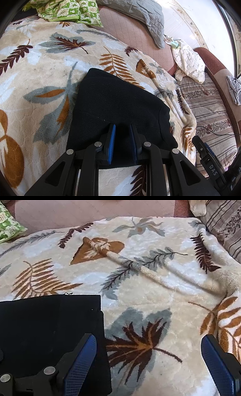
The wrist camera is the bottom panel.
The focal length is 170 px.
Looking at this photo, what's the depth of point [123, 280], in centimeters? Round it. 32 cm.
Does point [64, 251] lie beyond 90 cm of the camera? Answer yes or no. No.
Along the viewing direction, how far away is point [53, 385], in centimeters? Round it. 7 cm.
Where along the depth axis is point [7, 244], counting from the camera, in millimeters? 455 mm.
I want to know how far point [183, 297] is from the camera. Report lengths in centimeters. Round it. 27 cm.
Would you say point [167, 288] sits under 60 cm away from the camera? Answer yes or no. Yes.
